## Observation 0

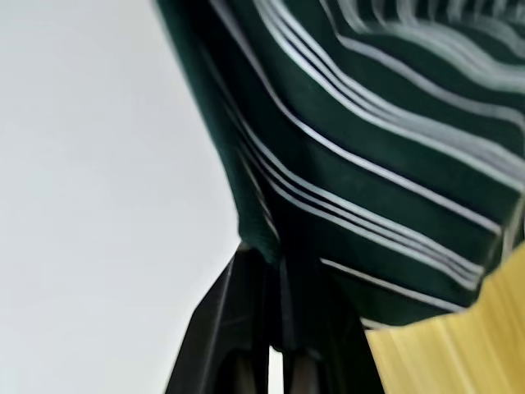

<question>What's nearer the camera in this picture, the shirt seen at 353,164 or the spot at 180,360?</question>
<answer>Depth-wise, of the shirt seen at 353,164 and the spot at 180,360, the nearer is the spot at 180,360.</answer>
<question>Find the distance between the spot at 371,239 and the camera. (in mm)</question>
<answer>The spot at 371,239 lies at roughly 102 millimetres from the camera.</answer>
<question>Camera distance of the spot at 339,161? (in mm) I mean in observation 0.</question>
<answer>The estimated depth of the spot at 339,161 from the camera is 102 millimetres.</answer>
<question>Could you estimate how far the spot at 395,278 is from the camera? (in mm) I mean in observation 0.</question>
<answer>The camera sees the spot at 395,278 at a depth of 101 millimetres.</answer>
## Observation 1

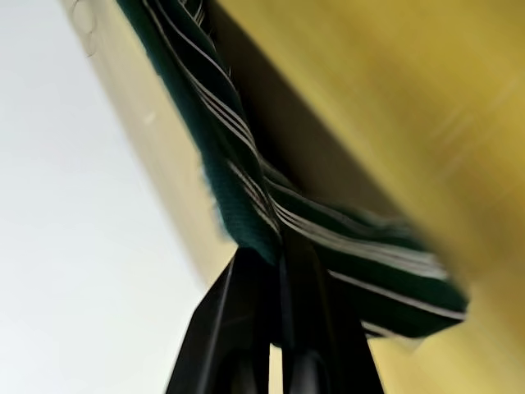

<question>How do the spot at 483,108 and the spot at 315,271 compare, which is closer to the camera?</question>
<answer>Weighing the spot at 483,108 against the spot at 315,271 for camera distance, the nearer is the spot at 315,271.</answer>
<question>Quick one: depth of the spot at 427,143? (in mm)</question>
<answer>The z-distance from the camera to the spot at 427,143 is 141 millimetres.</answer>
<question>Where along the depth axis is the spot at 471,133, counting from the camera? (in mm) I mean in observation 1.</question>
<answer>The distance between the lens and the spot at 471,133 is 125 millimetres.</answer>
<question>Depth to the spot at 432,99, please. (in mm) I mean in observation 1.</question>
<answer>From where the picture was taken, the spot at 432,99 is about 133 millimetres away.</answer>
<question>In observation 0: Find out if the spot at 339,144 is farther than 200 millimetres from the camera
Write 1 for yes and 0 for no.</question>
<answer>0</answer>
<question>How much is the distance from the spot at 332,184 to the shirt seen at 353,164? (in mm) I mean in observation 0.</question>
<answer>Measured in 3D, the distance from the spot at 332,184 to the shirt seen at 353,164 is 12 millimetres.</answer>
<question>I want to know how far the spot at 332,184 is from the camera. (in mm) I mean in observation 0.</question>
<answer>From the look of it, the spot at 332,184 is 102 millimetres from the camera.</answer>
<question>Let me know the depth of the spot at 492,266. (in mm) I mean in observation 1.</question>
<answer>The estimated depth of the spot at 492,266 from the camera is 135 millimetres.</answer>
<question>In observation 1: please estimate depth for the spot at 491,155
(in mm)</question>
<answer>The image puts the spot at 491,155 at a depth of 122 millimetres.</answer>
